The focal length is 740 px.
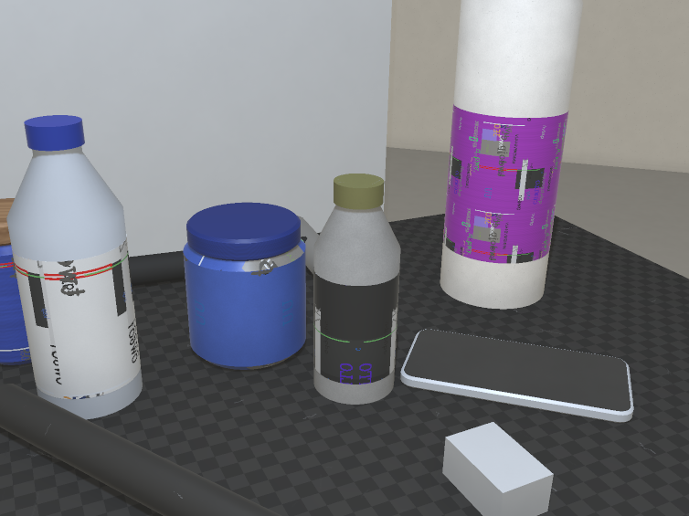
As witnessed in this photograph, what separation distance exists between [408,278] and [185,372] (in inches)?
8.97

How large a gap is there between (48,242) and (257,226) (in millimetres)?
134

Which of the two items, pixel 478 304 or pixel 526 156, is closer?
pixel 526 156

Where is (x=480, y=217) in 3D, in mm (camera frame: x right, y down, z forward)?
(105, -31, 570)

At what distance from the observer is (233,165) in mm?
1059

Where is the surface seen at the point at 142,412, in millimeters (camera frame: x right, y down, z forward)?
(-125, 95, 456)

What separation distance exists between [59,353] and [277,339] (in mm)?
137

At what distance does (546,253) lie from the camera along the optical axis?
0.597 m

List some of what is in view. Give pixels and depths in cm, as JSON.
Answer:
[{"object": "jar", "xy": [246, 284], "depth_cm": 47.2}, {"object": "block", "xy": [497, 475], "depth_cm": 37.0}, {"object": "bottle", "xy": [74, 275], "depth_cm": 41.2}]

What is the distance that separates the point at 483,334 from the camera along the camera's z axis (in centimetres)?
55.4

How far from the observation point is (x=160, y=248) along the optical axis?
3.469ft

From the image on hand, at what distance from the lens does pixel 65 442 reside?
39.5cm

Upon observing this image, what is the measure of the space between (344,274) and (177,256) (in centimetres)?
23.5

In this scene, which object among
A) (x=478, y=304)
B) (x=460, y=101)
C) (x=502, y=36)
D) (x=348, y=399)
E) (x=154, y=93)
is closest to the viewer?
(x=348, y=399)

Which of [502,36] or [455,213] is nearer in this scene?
[502,36]

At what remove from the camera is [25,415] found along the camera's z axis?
1.356 feet

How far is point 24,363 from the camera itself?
0.506 meters

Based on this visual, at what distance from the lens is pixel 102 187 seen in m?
0.422
